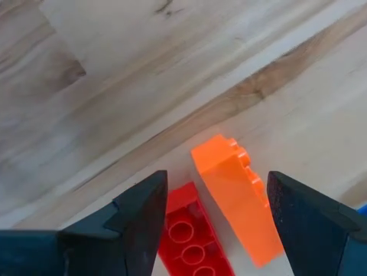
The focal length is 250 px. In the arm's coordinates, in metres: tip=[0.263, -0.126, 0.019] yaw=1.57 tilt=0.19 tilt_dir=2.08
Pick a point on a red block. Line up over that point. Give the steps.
Red block: at (191, 241)
Spot straight below the gripper: (219, 179)
Gap right in the picture ≈ -0.012 m
Gap up in the picture ≈ -0.039 m
Picture right, in the arm's axes = (cos(yaw), sin(yaw)) = (cos(1.57), sin(1.57)) = (0.001, 1.000)
Picture up, in the arm's axes = (-sin(yaw), cos(yaw)) = (-1.000, 0.001)
Move = gap right * picture right + gap up * picture up = -0.012 * (0.001, 1.000) + (-0.039) * (-1.000, 0.001) = (0.039, -0.012) m
Goal = tip + move = (0.263, -0.126) + (0.039, -0.012) = (0.302, -0.138) m
Length of the move = sqrt(0.039^2 + (-0.012)^2) = 0.041 m
Lined up already (within 0.02 m)? 0.041 >= 0.02, so no
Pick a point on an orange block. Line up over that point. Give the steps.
Orange block: at (237, 198)
Spot straight below the gripper: (219, 179)
Gap right in the picture ≈ 0.009 m
Gap up in the picture ≈ -0.010 m
Picture right, in the arm's axes = (cos(yaw), sin(yaw)) = (cos(1.57), sin(1.57)) = (0.001, 1.000)
Picture up, in the arm's axes = (-sin(yaw), cos(yaw)) = (-1.000, 0.001)
Move = gap right * picture right + gap up * picture up = 0.009 * (0.001, 1.000) + (-0.010) * (-1.000, 0.001) = (0.010, 0.009) m
Goal = tip + move = (0.263, -0.126) + (0.010, 0.009) = (0.273, -0.117) m
Length of the move = sqrt(0.010^2 + 0.009^2) = 0.013 m
Lined up already (within 0.02 m)? 0.013 < 0.02, so yes
